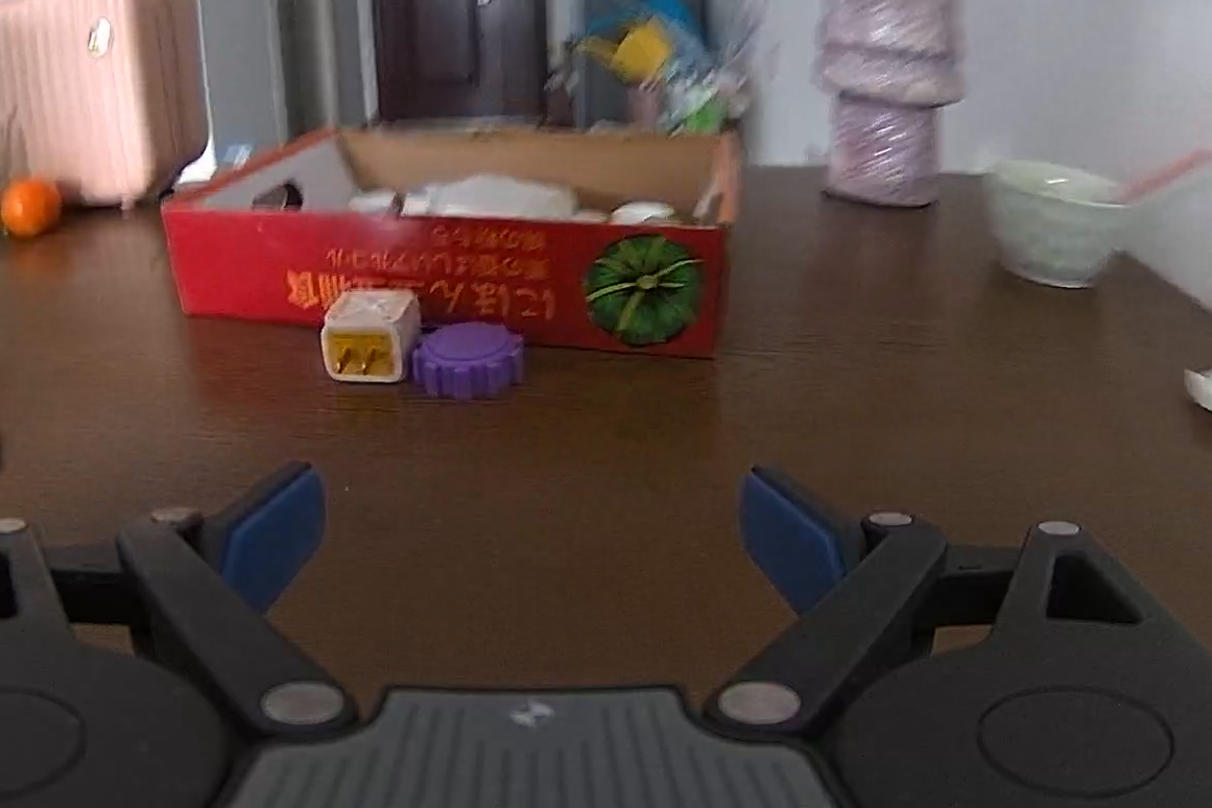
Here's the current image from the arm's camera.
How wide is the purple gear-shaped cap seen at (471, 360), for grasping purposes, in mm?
52 mm
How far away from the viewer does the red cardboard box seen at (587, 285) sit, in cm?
37.5 cm
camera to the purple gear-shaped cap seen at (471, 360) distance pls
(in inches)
13.9 in
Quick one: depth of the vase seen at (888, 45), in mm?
561 mm
